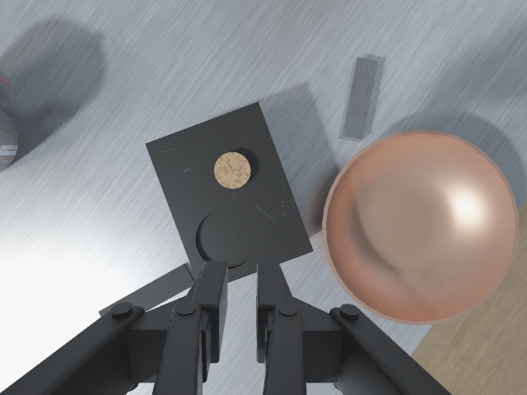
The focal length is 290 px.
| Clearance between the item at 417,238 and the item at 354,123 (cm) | 1.8 centimetres |
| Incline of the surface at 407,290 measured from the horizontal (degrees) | 43° |
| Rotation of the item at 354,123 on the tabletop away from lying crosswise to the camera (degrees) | 79° |
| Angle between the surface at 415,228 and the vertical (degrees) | 90° |
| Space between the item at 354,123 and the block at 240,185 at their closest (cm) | 6.1 centimetres |
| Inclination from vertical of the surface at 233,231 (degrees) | 90° |
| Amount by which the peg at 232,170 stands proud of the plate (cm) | 0.6 centimetres |
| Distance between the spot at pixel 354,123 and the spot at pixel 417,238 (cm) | 11.8 centimetres |
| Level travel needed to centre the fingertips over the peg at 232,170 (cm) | 5.1 centimetres |
